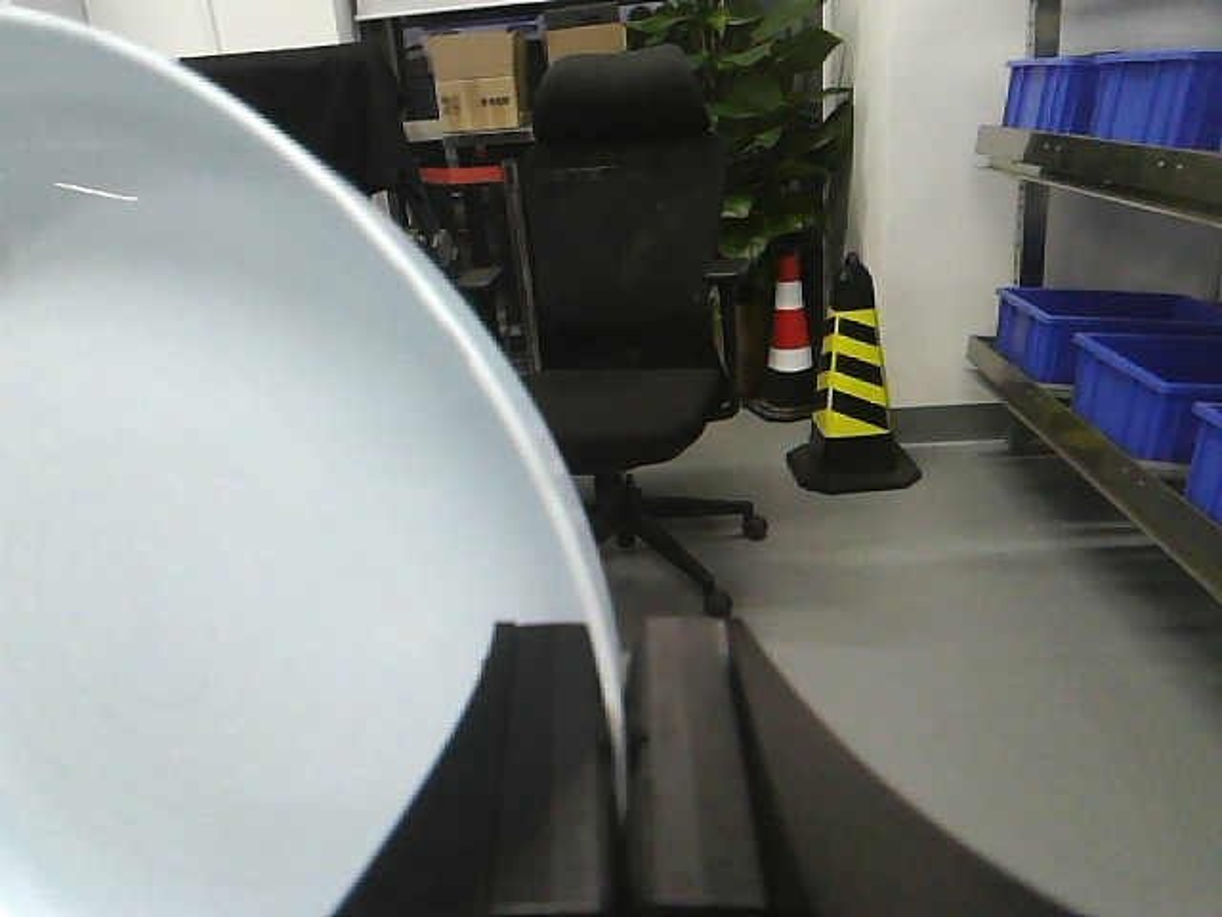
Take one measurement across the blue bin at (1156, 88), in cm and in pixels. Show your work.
True size ~ 15.4 cm
Edge pixels: (1156, 52), (1156, 144)
Apparent size = 144 - 52 = 92 px
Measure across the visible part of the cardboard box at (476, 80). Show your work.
True size ~ 28.5 cm
Edge pixels: (437, 84), (524, 77)
Apparent size = sqrt((524 - 437)**2 + (84 - 77)**2) = 87 px
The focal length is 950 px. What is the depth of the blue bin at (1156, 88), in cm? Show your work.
Depth = focal length * true size / apparent size = 950 * 15.4 / 92 = 159.0 cm
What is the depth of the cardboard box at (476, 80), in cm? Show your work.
Depth = focal length * true size / apparent size = 950 * 28.5 / 87 = 311.2 cm
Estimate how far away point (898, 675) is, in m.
1.767
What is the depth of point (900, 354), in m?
2.725
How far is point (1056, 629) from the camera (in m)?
1.866
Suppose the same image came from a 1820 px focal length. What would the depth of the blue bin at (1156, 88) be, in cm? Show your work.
Depth = focal length * true size / apparent size = 1820 * 15.4 / 92 = 304.7 cm
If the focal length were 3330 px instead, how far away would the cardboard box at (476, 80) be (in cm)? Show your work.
Depth = focal length * true size / apparent size = 3330 * 28.5 / 87 = 1090.9 cm
